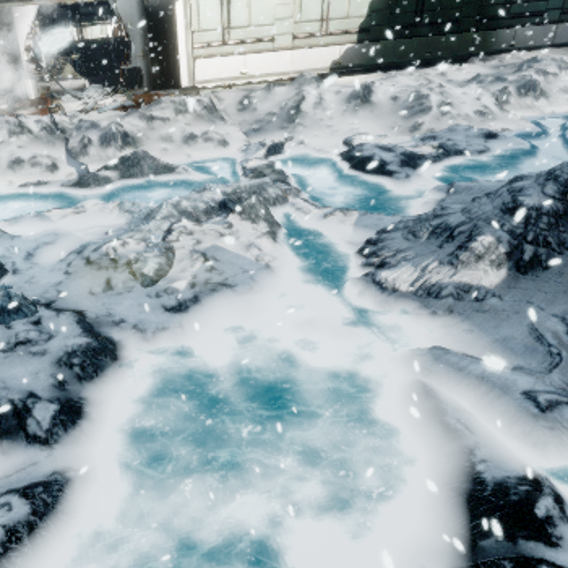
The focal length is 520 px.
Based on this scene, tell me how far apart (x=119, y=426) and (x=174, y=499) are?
1141 mm

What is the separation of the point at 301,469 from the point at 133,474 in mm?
1669

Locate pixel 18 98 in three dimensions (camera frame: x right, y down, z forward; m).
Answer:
(-8.92, -6.16, 17.31)

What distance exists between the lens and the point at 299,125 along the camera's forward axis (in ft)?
54.8

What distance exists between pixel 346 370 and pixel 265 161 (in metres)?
8.33

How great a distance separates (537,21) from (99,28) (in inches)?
713

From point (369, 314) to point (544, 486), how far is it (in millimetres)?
3445

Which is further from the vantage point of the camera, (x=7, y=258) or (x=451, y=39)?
(x=451, y=39)

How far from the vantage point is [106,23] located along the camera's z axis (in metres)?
25.1

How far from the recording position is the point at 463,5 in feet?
73.1

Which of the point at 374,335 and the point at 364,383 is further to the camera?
the point at 374,335

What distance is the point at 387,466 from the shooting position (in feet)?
16.7

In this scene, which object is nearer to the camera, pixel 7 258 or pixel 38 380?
pixel 38 380

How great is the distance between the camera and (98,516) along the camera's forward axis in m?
4.23

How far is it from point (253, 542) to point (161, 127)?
45.4 ft

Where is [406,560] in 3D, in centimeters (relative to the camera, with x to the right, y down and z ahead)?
(96, 218, 401)

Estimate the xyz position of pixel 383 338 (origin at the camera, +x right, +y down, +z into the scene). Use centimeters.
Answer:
(125, 75, 705)

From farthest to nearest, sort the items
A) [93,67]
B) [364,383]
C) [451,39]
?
[93,67] > [451,39] > [364,383]

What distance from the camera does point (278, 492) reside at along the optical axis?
15.5ft

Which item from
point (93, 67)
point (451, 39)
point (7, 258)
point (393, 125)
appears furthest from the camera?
point (93, 67)

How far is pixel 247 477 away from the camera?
4.87 meters

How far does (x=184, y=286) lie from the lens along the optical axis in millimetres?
7638

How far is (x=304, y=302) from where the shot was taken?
7802mm
